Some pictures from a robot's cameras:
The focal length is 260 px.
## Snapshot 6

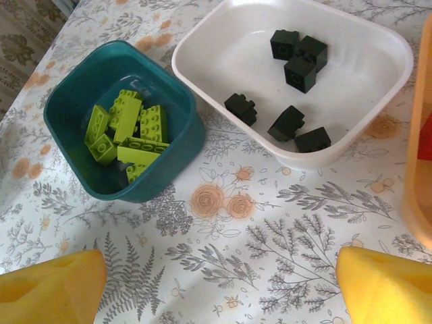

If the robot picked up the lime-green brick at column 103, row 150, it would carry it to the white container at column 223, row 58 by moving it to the right in the frame.
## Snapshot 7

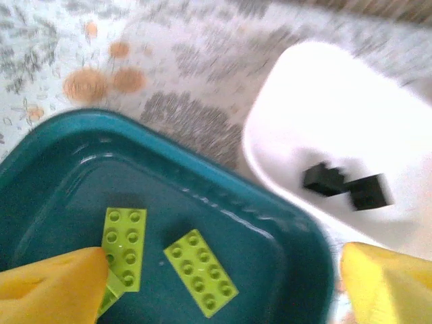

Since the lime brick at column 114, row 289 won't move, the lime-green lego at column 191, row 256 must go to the left in the image to meet it.
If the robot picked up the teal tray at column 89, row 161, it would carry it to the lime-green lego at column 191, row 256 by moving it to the right in the frame.
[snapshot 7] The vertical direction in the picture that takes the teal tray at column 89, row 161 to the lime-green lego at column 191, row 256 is down.
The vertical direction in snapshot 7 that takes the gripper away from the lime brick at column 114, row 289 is up.
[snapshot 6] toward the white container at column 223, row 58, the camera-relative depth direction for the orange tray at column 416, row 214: farther
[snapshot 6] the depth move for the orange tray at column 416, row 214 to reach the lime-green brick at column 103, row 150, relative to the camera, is farther
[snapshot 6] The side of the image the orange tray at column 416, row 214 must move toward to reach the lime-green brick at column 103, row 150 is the left.
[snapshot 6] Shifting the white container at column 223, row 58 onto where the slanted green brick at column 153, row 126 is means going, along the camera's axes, 9 cm left, 10 cm down and 3 cm back.
